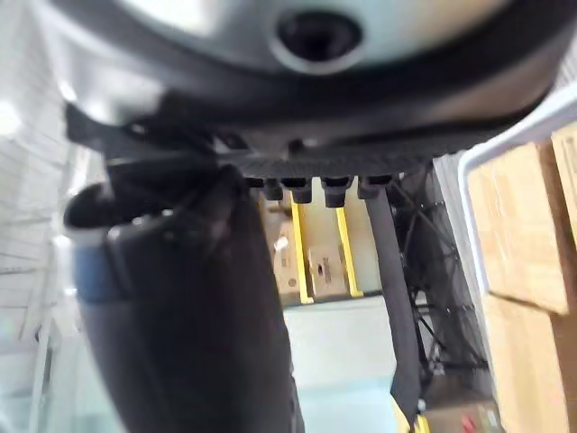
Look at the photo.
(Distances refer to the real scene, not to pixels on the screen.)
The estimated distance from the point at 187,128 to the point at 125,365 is 1.9 in.
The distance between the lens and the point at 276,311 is 2.9 in.
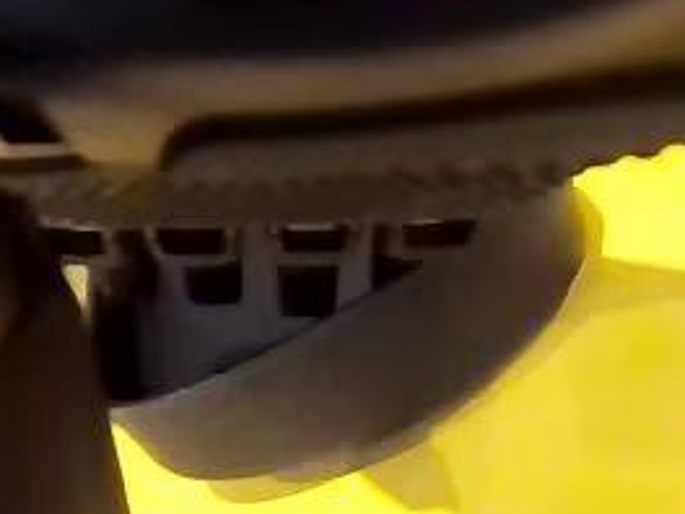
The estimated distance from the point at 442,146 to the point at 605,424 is 3.9 in.
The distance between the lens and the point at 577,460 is 5.8 in.
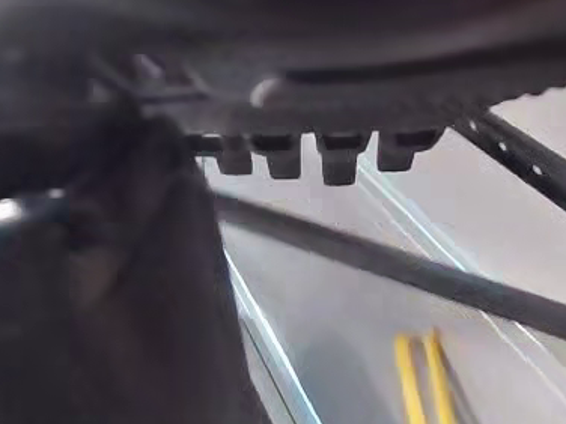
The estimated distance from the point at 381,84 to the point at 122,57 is 1.2 in.
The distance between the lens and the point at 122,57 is 2.0 in.
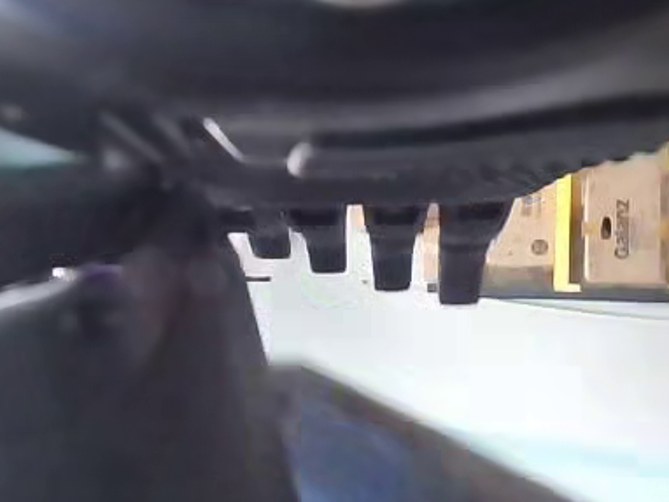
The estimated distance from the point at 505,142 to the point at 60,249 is 2.2 in.
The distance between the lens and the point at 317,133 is 2.5 in.
